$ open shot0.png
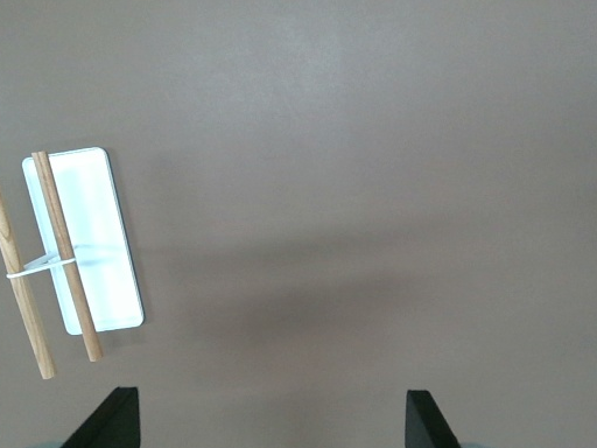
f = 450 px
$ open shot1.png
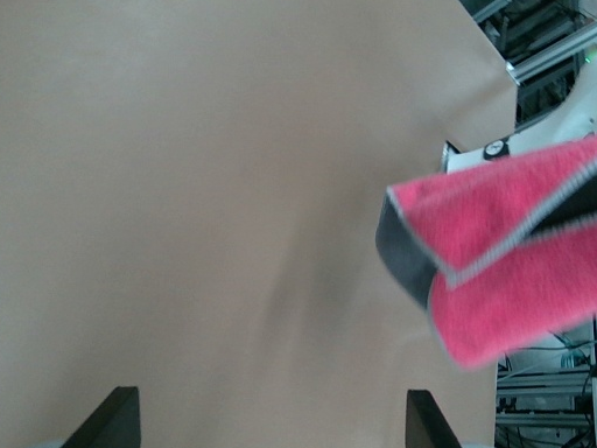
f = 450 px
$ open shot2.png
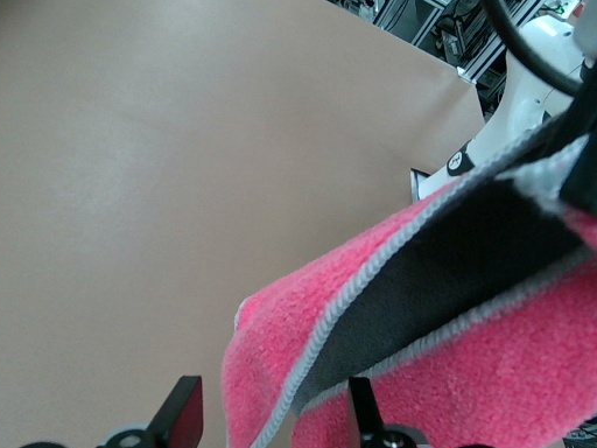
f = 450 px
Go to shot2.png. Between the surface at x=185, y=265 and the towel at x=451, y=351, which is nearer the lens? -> The towel at x=451, y=351
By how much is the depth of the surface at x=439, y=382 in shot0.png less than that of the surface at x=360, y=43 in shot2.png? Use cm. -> 66.6 cm
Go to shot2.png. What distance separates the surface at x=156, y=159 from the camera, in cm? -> 73.3 cm
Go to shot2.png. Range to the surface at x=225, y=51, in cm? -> 98.9 cm
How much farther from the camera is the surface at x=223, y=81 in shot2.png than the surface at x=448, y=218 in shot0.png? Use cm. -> 34.7 cm
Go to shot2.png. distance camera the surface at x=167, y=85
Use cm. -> 84.8 cm
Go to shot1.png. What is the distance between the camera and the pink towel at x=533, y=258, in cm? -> 30.1 cm
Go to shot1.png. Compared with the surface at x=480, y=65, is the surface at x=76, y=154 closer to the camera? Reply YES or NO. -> YES
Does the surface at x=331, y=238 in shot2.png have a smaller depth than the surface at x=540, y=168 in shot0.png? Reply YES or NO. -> NO
